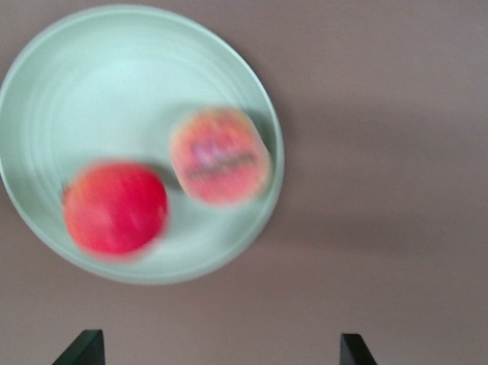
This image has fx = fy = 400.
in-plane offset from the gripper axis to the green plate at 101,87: 11.0 cm left, 12.8 cm up
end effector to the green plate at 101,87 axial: 17.6 cm
